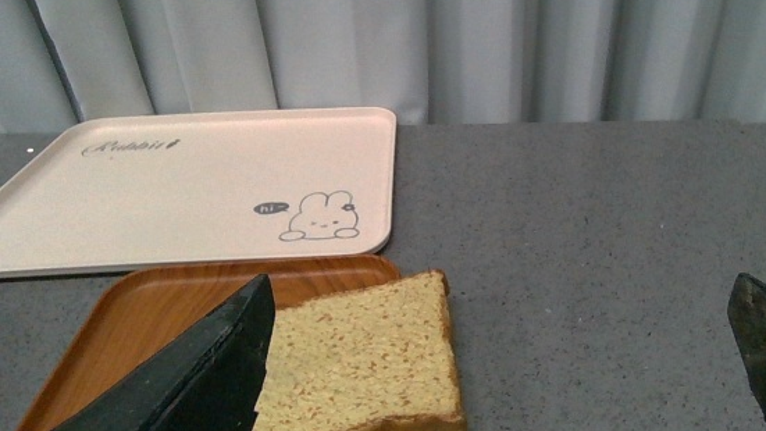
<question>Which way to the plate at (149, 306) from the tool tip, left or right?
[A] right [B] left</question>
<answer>[B] left</answer>
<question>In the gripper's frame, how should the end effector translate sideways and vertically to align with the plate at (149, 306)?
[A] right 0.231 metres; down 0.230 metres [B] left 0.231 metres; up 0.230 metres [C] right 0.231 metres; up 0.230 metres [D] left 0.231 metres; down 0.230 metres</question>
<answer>[D] left 0.231 metres; down 0.230 metres</answer>
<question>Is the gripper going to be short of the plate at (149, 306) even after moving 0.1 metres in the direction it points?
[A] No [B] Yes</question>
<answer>[B] Yes</answer>
